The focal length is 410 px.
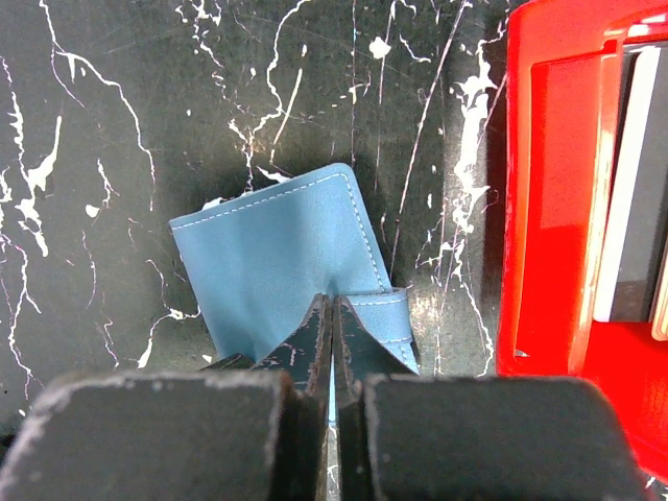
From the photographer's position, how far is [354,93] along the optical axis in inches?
5.75

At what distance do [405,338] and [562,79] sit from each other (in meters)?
0.105

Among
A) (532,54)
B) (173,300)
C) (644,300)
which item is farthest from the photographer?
(173,300)

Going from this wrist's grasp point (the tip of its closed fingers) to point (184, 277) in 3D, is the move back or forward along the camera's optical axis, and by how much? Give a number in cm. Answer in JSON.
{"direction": "forward", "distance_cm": 3.1}

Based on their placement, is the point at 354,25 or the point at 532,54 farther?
the point at 354,25

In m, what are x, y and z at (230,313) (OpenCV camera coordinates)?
(-0.044, 0.024, 0.167)

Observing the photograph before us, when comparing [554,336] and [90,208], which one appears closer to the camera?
[554,336]

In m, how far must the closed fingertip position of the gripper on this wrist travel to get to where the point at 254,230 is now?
0.042

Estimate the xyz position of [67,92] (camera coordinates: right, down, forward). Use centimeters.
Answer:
(-10.7, -6.4, 15.9)

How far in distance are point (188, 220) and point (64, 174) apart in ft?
0.204

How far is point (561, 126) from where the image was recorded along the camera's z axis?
0.106 metres

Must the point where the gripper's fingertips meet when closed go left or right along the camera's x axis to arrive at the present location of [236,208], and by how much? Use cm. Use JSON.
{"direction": "left", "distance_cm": 3.6}

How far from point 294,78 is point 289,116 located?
0.043ft

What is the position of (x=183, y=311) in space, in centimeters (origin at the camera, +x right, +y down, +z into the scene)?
(-7.1, 2.6, 18.6)

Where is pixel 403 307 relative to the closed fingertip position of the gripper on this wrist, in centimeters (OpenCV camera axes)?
(2.8, 0.2, 1.4)

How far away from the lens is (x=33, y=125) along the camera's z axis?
166 mm

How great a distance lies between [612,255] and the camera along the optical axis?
13.2 centimetres

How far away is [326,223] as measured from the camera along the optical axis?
151mm

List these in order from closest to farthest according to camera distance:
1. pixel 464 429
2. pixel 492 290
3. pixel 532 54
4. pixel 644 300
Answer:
1. pixel 464 429
2. pixel 532 54
3. pixel 644 300
4. pixel 492 290

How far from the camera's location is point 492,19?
0.133 meters

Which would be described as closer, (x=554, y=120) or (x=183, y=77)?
(x=554, y=120)

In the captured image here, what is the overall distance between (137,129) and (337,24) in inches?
3.44

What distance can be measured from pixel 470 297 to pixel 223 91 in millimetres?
125

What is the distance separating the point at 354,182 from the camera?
151mm

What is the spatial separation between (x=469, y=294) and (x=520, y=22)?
98 millimetres

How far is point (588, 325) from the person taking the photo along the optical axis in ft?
0.385

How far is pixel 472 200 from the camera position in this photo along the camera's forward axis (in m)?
0.153
